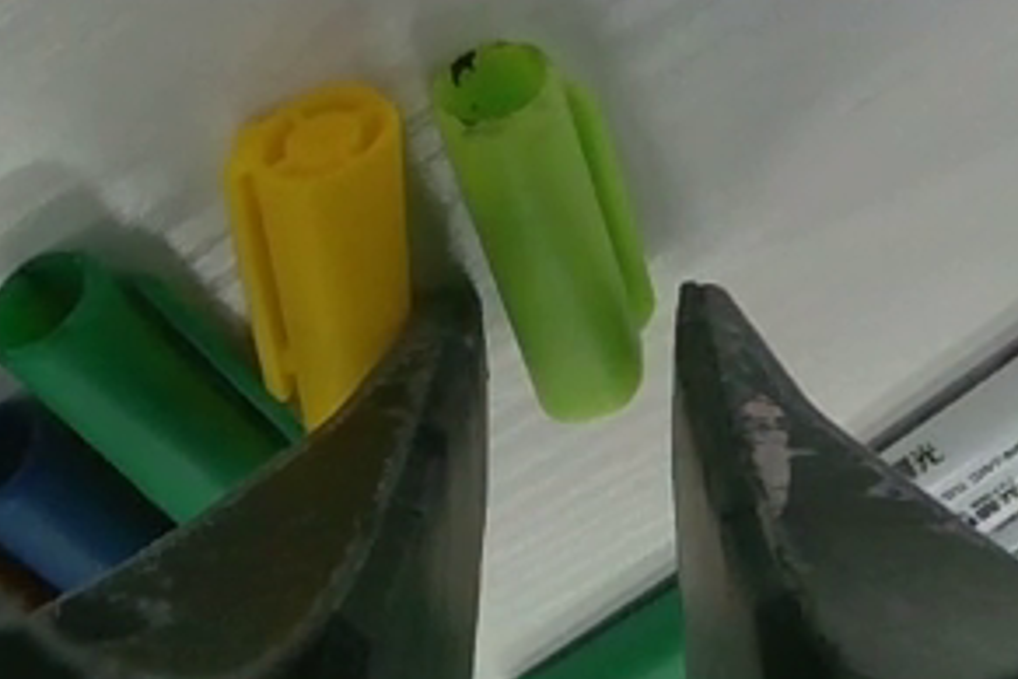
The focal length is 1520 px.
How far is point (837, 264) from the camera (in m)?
0.163
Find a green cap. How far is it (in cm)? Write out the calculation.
Position in the image: (113, 351)
Endpoints: (82, 435), (195, 310)
Apparent size = sqrt((195 - 82)^2 + (435 - 310)^2) = 169 px
Real size: about 1.4 cm
Depth = focal length * real size / apparent size = 1520 * 1.4 / 169 = 12.6 cm
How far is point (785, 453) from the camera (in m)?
0.099
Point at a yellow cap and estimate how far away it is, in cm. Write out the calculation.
Position in the image: (320, 152)
Endpoints: (238, 258), (406, 252)
Apparent size = sqrt((406 - 238)^2 + (258 - 252)^2) = 168 px
Real size: about 1.4 cm
Depth = focal length * real size / apparent size = 1520 * 1.4 / 168 = 12.7 cm
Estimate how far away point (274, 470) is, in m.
0.098
